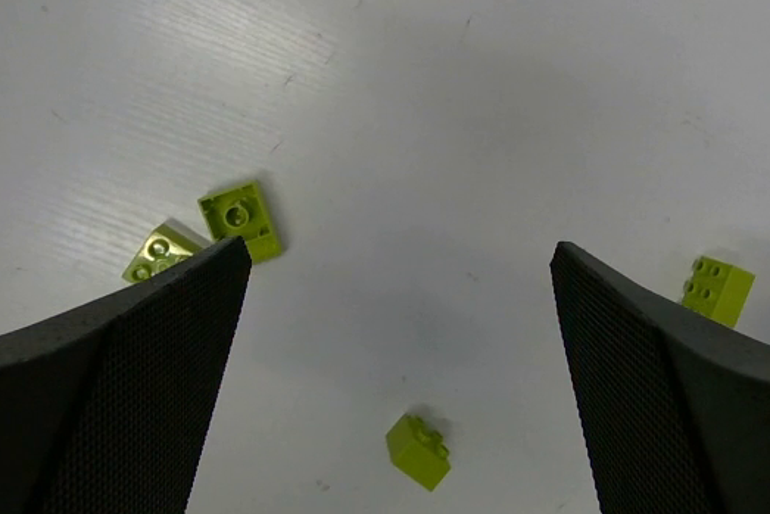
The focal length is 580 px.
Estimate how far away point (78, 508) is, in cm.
7.9
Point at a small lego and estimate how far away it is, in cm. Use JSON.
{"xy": [418, 449], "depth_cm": 33.5}
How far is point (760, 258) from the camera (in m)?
0.404
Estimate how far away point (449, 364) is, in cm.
36.6
